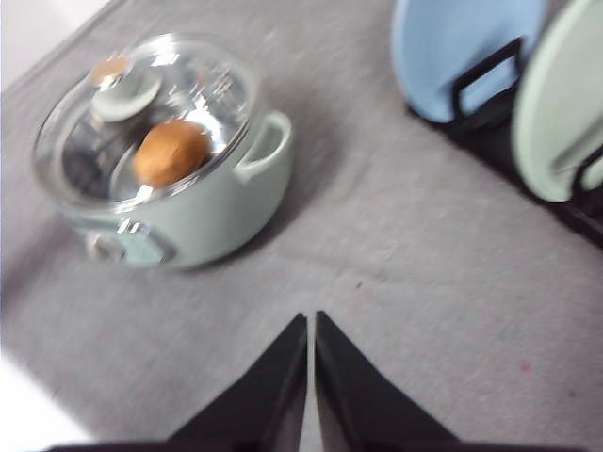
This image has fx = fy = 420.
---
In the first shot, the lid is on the left.
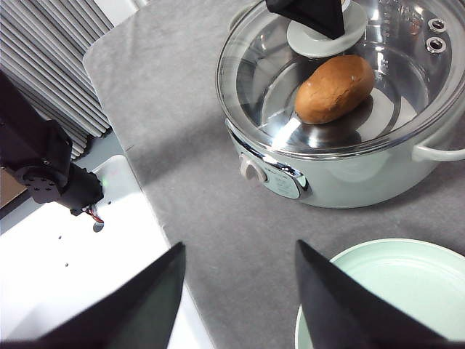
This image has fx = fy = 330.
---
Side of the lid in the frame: right.
